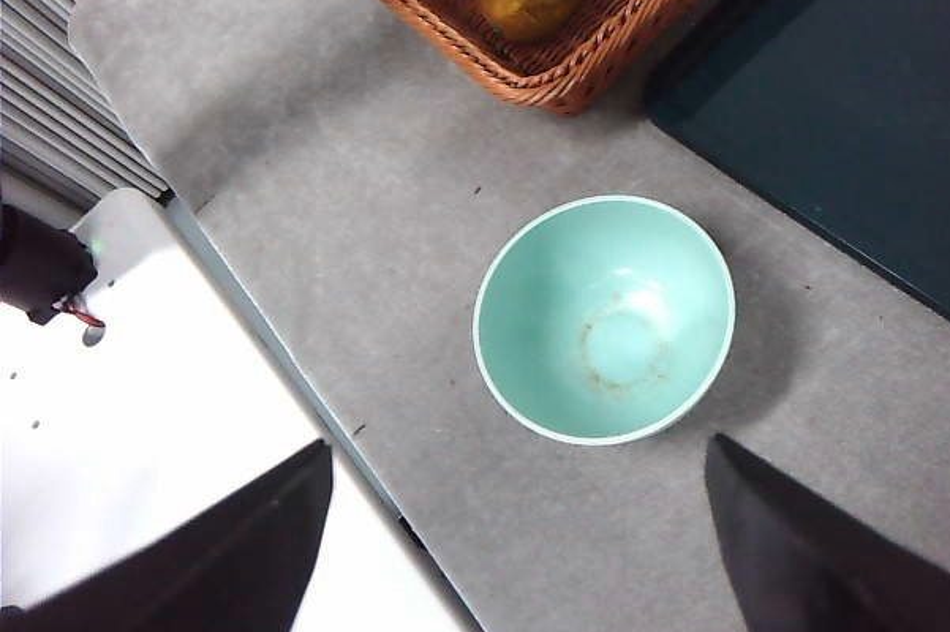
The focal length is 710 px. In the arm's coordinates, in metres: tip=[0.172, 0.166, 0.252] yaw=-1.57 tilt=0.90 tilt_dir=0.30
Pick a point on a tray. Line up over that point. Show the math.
Tray: pixel (854, 103)
Going straight down, the gripper lands at: (698, 583)
Offset right in the picture ≈ 0.107 m
Offset up in the picture ≈ 0.230 m
Picture right, in the arm's axes = (cos(yaw), sin(yaw)) = (cos(-1.57), sin(-1.57)) = (0.001, -1.000)
Picture up, in the arm's axes = (-sin(yaw), cos(yaw)) = (1.000, 0.001)
Move = offset right × picture right + offset up × picture up = 0.107 × (0.001, -1.000) + 0.230 × (1.000, 0.001) = (0.230, -0.107) m
New position = tip + move = (0.172, 0.166) + (0.230, -0.107) = (0.402, 0.059) m
Length of the move = √(0.230² + (-0.107)²) = 0.254 m
Already lined up (within 0.02 m)? 0.254 ≥ 0.02, so no
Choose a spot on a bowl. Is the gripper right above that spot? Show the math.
Bowl: pixel (607, 318)
Going straight down, the gripper lands at: (698, 583)
Offset right in the picture ≈ -0.031 m
Offset up in the picture ≈ 0.130 m
Picture right, in the arm's axes = (cos(yaw), sin(yaw)) = (cos(-1.57), sin(-1.57)) = (0.001, -1.000)
Picture up, in the arm's axes = (-sin(yaw), cos(yaw)) = (1.000, 0.001)
Move = offset right × picture right + offset up × picture up = -0.031 × (0.001, -1.000) + 0.130 × (1.000, 0.001) = (0.130, 0.031) m
New position = tip + move = (0.172, 0.166) + (0.130, 0.031) = (0.302, 0.197) m
Length of the move = √(0.130² + 0.031²) = 0.134 m
Lined up (within 0.02 m)? 0.134 ≥ 0.02, so no
